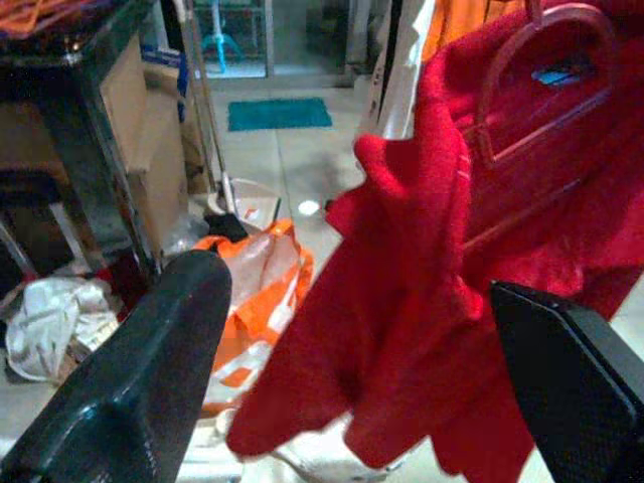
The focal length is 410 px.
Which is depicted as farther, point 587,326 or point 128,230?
point 128,230

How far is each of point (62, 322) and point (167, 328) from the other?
1002 millimetres

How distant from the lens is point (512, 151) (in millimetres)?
147

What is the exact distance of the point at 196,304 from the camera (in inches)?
3.18

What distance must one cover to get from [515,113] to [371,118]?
1.120 meters

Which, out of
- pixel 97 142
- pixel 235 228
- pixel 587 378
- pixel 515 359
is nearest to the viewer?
pixel 587 378

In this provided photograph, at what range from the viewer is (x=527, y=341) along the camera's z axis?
0.289 feet

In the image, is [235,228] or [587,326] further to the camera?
[235,228]

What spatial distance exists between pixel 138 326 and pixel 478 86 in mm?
126

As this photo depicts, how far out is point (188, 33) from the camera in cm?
108.3

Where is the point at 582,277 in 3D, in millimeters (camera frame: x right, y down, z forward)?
(102, 14, 159)

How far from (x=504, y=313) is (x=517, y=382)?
0.016 meters

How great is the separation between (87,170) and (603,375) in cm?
86.0

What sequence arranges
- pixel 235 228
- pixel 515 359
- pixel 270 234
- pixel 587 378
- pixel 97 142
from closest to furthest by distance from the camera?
pixel 587 378
pixel 515 359
pixel 97 142
pixel 270 234
pixel 235 228

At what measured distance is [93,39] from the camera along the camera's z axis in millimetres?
707

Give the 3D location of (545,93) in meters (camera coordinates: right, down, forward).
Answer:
(0.078, -0.052, 0.142)

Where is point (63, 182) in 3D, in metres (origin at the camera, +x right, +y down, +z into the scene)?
(-0.520, -0.118, 0.816)

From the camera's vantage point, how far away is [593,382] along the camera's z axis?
67 millimetres

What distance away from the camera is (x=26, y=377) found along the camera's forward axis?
90.4 cm

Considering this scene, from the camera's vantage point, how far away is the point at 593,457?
0.219 feet

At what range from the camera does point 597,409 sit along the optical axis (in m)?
0.066

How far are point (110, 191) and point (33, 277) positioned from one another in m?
0.343

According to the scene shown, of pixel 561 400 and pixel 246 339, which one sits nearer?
pixel 561 400
